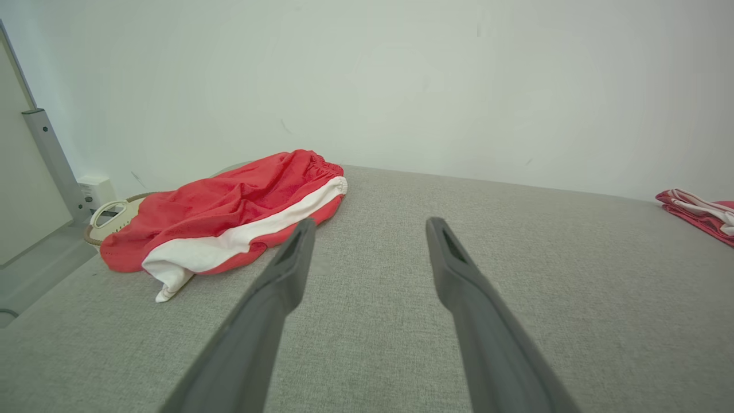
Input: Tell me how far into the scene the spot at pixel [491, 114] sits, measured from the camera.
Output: From the lens, the spot at pixel [491, 114] is about 57.2 centimetres away.
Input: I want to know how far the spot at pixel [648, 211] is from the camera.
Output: Looking through the camera, the spot at pixel [648, 211] is about 39.5 centimetres away.
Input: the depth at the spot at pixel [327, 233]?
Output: The camera is separated from the spot at pixel [327, 233] by 29.4 centimetres.
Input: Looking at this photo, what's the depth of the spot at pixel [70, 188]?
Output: Seen from the camera, the spot at pixel [70, 188] lies at a depth of 68.1 centimetres.
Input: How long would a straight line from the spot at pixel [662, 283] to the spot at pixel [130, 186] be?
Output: The distance of the spot at pixel [662, 283] from the spot at pixel [130, 186] is about 104.9 centimetres.
